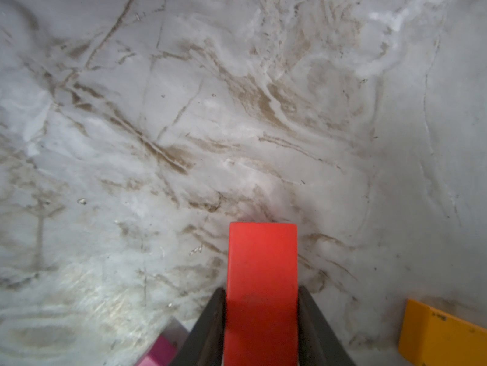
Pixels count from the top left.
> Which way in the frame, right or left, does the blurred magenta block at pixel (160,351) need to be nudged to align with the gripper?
right
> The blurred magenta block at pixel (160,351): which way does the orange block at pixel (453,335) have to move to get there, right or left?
left
